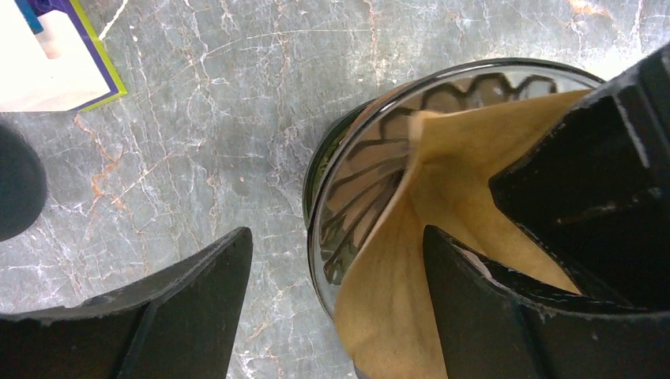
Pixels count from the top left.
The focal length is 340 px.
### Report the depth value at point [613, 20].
9.2 inches

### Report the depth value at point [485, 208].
5.3 inches

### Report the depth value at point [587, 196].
3.4 inches

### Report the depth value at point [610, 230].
3.2 inches

